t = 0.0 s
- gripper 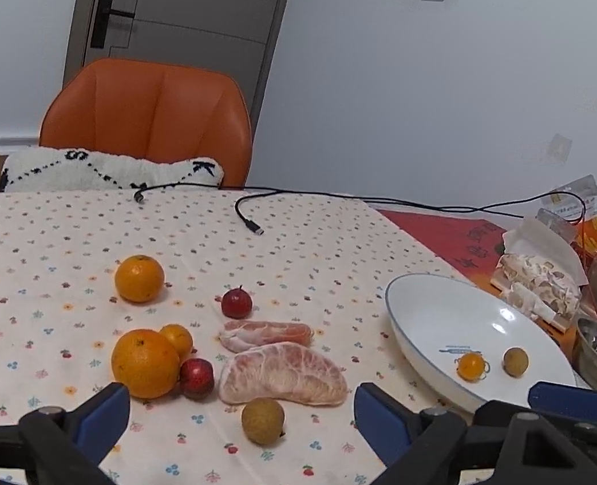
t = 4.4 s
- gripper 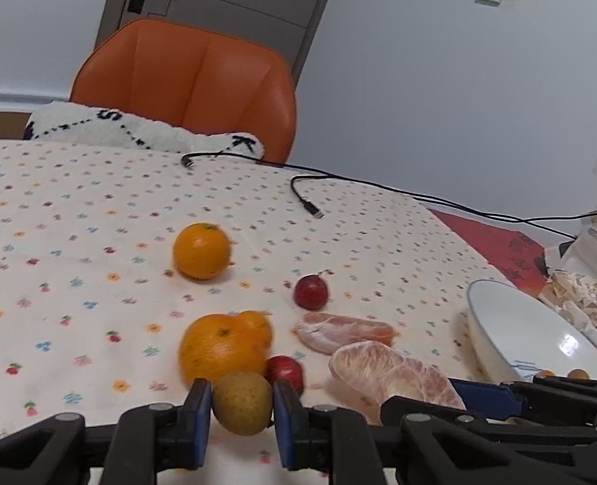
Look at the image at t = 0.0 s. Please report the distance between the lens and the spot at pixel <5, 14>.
Around 113.0 centimetres.
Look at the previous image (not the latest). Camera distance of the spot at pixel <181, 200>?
Its depth is about 54.6 centimetres.
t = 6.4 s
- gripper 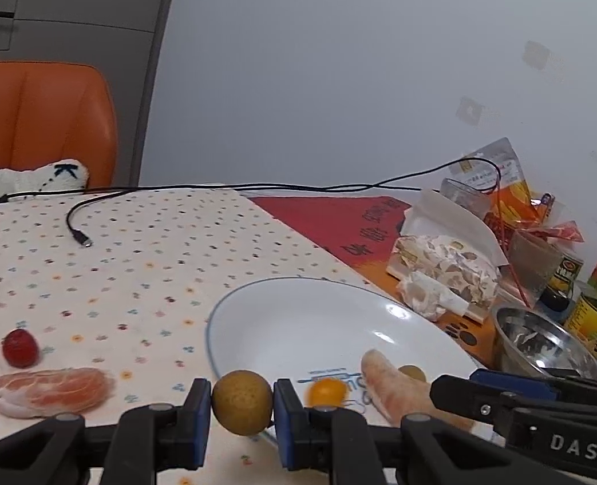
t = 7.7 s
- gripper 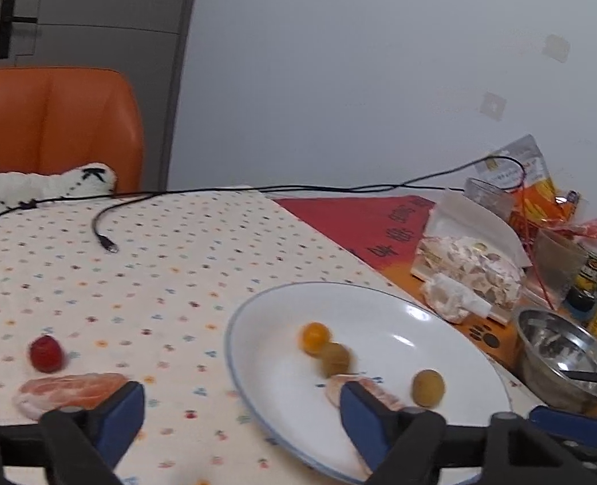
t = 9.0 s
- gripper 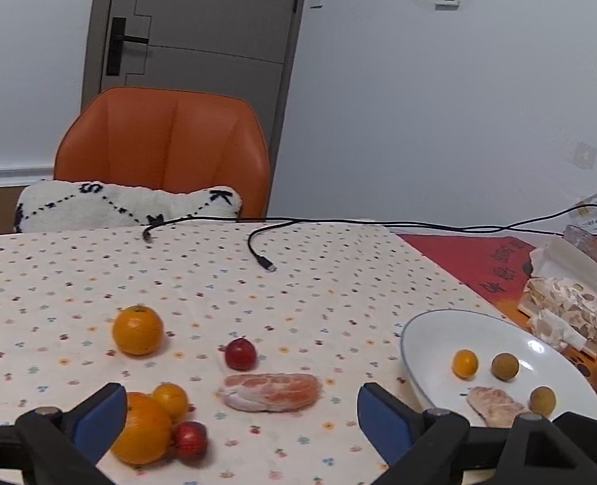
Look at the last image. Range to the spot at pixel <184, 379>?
Approximately 28.8 centimetres.
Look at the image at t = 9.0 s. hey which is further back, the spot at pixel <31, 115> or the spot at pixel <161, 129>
The spot at pixel <31, 115> is the farther one.
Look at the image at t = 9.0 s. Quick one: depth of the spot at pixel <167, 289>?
40.0 centimetres, roughly.
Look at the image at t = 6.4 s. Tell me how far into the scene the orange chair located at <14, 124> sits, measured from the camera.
73.4 centimetres or so.
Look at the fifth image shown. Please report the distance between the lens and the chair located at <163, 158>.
The depth is 93.7 centimetres.
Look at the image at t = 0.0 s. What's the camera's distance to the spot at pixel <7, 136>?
Depth: 134.4 centimetres.
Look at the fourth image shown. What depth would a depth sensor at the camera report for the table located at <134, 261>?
39.8 centimetres.
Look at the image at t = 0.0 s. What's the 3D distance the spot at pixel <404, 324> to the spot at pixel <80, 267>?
It's about 29.6 centimetres.
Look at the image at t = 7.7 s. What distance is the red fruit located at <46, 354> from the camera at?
I'd say 23.2 centimetres.
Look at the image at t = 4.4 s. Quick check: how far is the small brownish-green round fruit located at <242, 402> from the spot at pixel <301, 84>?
About 184.9 centimetres.
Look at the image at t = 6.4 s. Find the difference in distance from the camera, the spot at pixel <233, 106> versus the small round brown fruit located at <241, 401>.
The gap is 122.7 centimetres.
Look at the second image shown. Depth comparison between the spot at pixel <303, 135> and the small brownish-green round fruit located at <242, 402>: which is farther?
Probably the spot at pixel <303, 135>.
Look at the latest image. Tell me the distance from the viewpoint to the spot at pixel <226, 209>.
Its depth is about 86.3 centimetres.
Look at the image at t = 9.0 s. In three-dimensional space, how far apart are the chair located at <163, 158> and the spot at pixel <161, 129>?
Estimated: 6.9 centimetres.
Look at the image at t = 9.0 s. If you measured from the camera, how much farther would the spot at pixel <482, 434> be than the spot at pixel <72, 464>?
It's 2.5 centimetres farther away.
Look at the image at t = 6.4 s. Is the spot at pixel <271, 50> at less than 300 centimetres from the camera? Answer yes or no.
yes
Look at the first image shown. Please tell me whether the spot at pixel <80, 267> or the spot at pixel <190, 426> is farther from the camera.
The spot at pixel <80, 267>, it's more distant.
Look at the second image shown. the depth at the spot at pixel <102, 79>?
Its depth is about 76.5 centimetres.
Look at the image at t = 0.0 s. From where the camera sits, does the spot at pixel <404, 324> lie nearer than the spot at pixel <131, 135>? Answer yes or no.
yes
